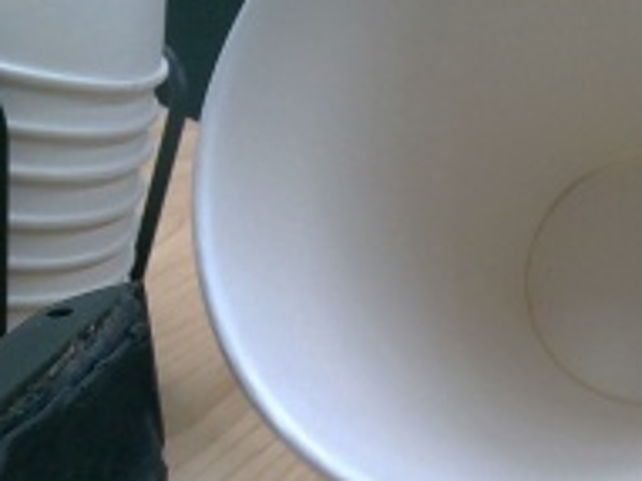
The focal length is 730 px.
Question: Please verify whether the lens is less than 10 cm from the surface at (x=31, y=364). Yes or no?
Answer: Yes

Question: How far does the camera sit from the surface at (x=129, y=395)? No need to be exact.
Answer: Roughly 9 cm

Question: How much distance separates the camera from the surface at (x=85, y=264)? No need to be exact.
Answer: Roughly 25 cm

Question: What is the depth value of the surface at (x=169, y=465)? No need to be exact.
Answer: Roughly 27 cm

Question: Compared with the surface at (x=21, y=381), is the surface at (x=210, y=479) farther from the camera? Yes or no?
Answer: Yes

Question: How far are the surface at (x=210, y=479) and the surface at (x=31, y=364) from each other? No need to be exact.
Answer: Roughly 20 cm

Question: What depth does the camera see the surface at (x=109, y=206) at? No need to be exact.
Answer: Roughly 24 cm

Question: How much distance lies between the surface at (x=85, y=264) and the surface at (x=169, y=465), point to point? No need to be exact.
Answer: Roughly 8 cm

